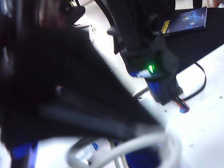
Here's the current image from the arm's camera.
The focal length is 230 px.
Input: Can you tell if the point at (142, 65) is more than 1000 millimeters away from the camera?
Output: no
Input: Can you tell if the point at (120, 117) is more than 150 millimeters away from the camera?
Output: no
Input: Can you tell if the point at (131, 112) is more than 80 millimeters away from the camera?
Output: yes
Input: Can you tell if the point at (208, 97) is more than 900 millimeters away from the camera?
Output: no
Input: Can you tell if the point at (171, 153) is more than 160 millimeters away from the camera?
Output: no
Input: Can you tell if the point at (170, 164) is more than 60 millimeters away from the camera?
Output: yes
